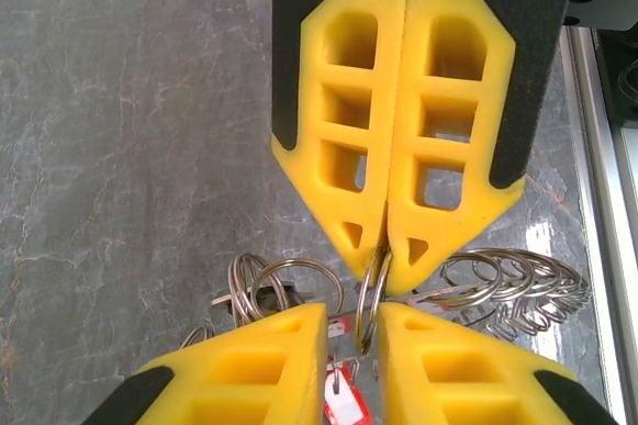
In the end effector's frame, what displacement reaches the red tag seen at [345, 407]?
0.003 m to the left, 0.154 m down, 0.086 m forward.
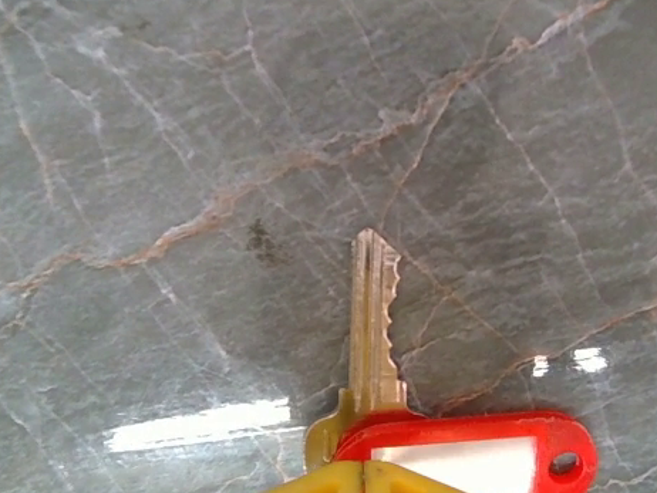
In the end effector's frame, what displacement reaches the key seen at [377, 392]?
0.002 m to the right, 0.009 m up, 0.013 m forward.
